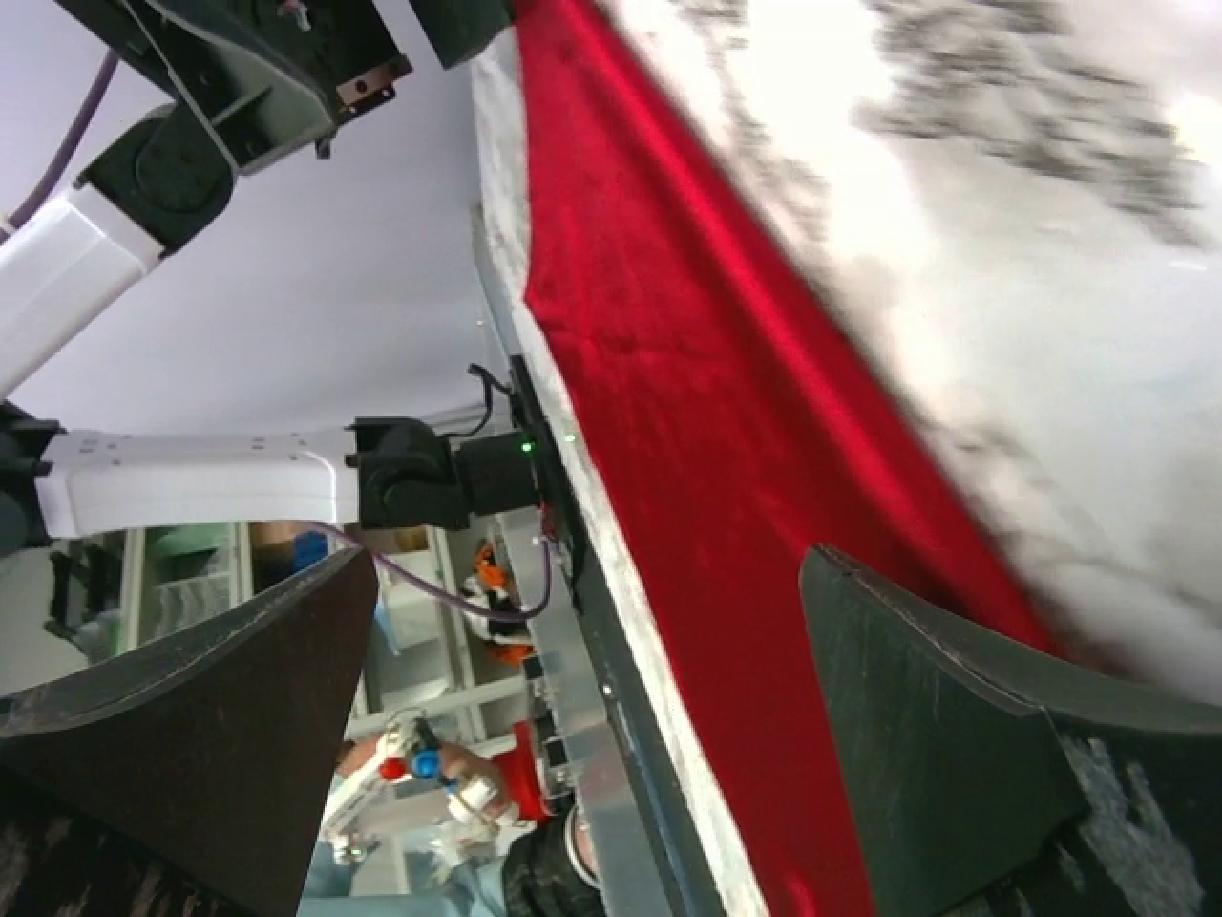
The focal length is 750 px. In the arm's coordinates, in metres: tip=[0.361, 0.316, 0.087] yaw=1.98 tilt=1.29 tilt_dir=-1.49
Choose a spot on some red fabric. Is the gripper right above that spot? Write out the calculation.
Red fabric: pixel (745, 438)
Going straight down, the gripper lands at: (869, 502)
Error right in the picture ≈ -0.061 m
Error up in the picture ≈ -0.018 m (measured parallel to the ground, though from here the point appears above the landing spot)
Picture right, in the arm's axes = (cos(yaw), sin(yaw)) = (cos(1.98), sin(1.98)) = (-0.398, 0.917)
Picture up, in the arm's axes = (-sin(yaw), cos(yaw)) = (-0.917, -0.398)
Move = error right × picture right + error up × picture up = -0.061 × (-0.398, 0.917) + (-0.018) × (-0.917, -0.398) = (0.041, -0.049) m
New position = tip + move = (0.361, 0.316) + (0.041, -0.049) = (0.402, 0.267) m
Distance to move = √(0.041² + (-0.049)²) = 0.064 m
Lined up (within 0.02 m)? 0.064 ≥ 0.02, so no
